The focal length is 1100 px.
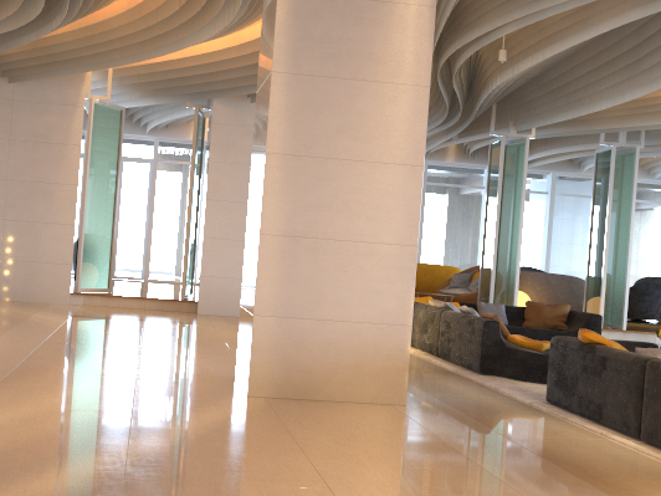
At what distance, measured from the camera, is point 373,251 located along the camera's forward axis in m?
8.59

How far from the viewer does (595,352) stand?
8.47m

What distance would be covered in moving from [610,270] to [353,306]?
12.4 meters

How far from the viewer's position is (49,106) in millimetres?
17775

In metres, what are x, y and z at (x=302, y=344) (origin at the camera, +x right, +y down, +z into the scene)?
(-0.22, 0.75, 8.50)

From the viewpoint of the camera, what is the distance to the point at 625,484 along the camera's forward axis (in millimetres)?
6107

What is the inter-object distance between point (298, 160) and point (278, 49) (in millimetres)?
870

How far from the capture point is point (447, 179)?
26.5 meters

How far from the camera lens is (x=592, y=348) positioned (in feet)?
28.1

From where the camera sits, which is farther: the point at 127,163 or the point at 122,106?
the point at 127,163

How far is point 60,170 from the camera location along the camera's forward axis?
58.4 feet

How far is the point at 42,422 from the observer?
21.6 ft

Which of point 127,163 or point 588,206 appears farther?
point 588,206

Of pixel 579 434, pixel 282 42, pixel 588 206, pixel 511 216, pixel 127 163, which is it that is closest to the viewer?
pixel 579 434

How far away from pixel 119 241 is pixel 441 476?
2015 centimetres

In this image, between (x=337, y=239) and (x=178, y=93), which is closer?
(x=337, y=239)

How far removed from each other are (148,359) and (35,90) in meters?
8.67

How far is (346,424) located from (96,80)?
12892 millimetres

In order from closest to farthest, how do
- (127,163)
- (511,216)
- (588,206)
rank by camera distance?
(511,216) < (127,163) < (588,206)

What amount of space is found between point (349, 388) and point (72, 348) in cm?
363

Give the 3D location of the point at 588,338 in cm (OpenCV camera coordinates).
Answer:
(201, 71, 870)

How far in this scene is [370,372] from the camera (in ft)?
28.2

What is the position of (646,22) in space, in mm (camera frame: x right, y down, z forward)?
(3557, -2533, 12568)
